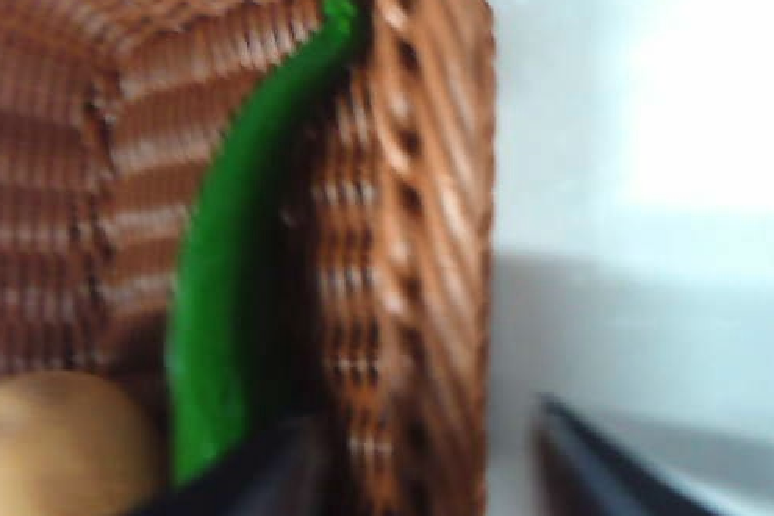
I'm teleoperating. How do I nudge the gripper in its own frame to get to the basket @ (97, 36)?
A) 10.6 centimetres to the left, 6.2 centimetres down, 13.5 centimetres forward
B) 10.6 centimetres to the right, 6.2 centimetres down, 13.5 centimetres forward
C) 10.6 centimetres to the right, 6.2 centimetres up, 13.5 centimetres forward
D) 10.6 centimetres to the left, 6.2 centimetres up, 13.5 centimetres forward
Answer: D
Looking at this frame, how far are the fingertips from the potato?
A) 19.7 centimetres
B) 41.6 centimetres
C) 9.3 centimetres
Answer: C
